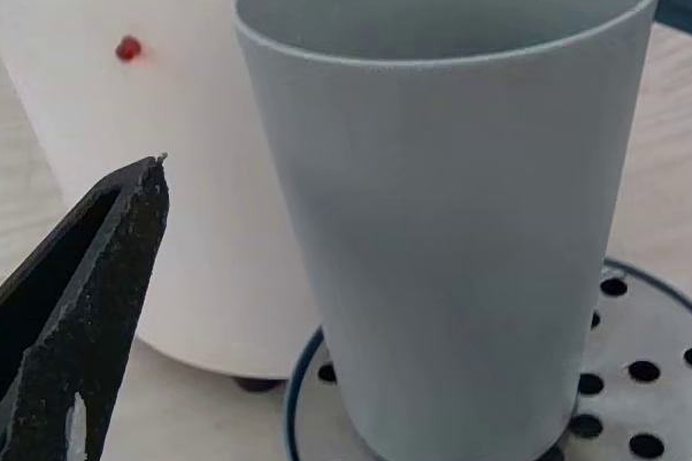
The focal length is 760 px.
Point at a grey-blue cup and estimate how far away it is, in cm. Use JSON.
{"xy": [447, 36], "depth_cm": 17.4}
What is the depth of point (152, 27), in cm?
19.0
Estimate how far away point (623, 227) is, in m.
0.341
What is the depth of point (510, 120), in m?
0.119
